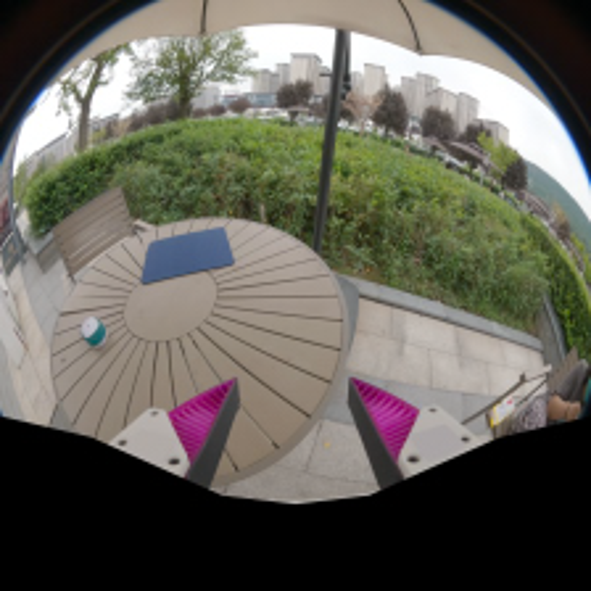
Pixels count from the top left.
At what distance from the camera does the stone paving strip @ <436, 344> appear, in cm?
138.1cm
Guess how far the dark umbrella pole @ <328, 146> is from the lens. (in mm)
785mm
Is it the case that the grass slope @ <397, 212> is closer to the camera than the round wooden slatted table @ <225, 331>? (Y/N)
N
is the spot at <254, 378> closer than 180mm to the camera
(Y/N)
N
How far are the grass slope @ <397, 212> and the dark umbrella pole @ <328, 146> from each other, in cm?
90.5cm
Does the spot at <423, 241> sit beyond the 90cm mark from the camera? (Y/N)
Y
